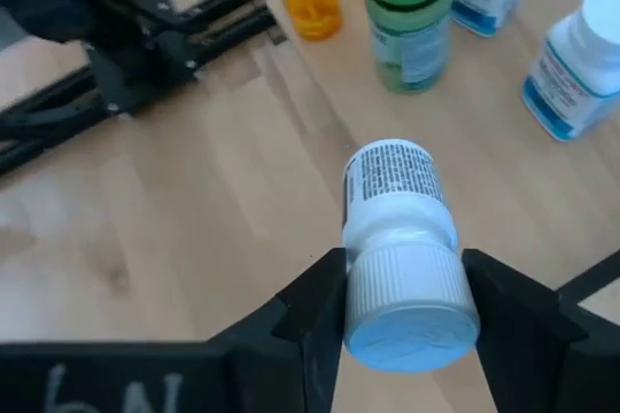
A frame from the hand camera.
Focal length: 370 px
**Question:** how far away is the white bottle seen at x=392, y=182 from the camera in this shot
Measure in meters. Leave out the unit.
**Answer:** 0.105

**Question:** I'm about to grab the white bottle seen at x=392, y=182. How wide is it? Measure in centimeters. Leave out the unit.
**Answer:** 3.0

